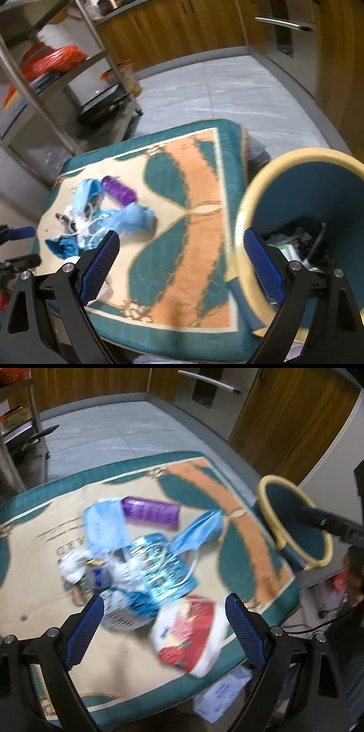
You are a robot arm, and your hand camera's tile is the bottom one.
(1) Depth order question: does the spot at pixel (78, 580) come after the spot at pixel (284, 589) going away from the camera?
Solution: no
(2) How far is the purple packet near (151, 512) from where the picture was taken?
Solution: 240 millimeters from the camera.
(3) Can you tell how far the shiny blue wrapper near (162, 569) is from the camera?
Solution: I'd say 222 millimeters.
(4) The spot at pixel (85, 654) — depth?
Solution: Looks like 153 millimeters.
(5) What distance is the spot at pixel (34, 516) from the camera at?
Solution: Approximately 208 millimeters.
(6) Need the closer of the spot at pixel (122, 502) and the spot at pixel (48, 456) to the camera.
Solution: That would be the spot at pixel (122, 502).
